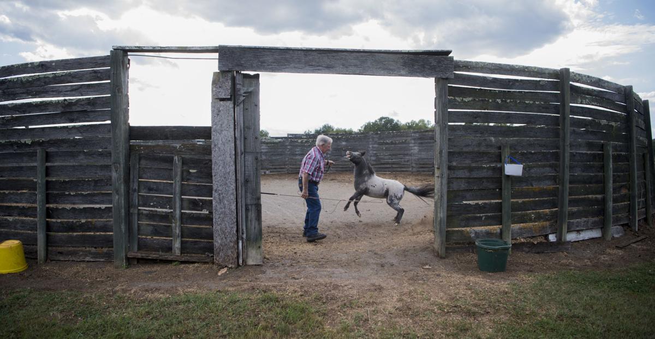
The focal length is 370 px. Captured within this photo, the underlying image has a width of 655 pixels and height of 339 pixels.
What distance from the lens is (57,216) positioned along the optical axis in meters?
5.33

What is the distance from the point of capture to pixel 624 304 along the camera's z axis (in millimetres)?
3908

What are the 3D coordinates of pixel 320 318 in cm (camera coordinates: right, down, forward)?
(-7, 142, 356)

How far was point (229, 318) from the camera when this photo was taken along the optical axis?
3.58 m

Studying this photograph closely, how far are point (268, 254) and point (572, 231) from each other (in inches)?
203

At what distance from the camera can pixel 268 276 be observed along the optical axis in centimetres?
482

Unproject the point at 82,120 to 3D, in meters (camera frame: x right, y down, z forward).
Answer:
(-3.41, -0.69, 5.21)

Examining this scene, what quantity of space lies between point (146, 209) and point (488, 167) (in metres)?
5.04

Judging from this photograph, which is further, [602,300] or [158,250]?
[158,250]

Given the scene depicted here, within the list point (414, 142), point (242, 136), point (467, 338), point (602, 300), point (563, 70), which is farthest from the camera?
point (414, 142)

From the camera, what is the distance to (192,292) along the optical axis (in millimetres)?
4207

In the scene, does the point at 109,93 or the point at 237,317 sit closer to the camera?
the point at 237,317

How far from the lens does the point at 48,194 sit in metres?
5.32

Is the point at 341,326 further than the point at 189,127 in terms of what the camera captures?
No

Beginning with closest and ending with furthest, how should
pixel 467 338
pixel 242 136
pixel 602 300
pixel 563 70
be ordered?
pixel 467 338 < pixel 602 300 < pixel 242 136 < pixel 563 70

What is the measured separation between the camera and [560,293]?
4188 millimetres

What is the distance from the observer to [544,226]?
607 cm

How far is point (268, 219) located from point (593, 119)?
6949mm

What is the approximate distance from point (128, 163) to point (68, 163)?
0.91 meters

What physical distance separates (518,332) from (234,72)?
4391 mm

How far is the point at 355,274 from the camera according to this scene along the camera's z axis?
4883mm

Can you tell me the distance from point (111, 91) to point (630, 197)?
30.7ft

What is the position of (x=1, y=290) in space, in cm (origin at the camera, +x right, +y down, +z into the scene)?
(-378, 139, 433)
